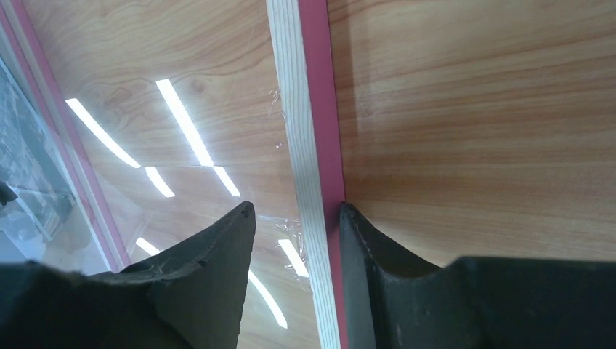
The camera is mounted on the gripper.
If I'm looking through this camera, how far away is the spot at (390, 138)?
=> 12.8 centimetres
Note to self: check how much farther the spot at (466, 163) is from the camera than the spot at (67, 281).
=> 7.5 centimetres
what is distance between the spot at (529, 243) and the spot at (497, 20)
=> 7.8 centimetres
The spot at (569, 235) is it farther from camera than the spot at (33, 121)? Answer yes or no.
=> no
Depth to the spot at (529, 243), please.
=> 11.2 centimetres
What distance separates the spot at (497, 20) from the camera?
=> 9.4 centimetres
